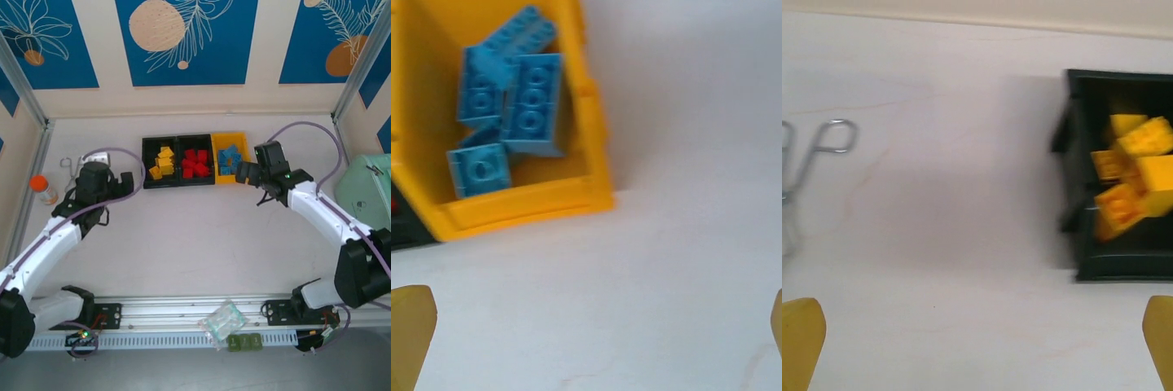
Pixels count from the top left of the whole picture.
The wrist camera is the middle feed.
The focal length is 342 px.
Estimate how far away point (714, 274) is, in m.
0.222
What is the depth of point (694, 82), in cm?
25.6
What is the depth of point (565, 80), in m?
0.232
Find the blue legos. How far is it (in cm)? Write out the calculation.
Location: (510, 105)
Edge pixels: (530, 55), (532, 155)
Span in the image = sqrt((532 - 530)**2 + (155 - 55)**2) = 100 px
Actual span ~ 6.8 cm
Distance from the camera = focal length * actual span / span in the image = 342 * 6.8 / 100 = 23.3 cm
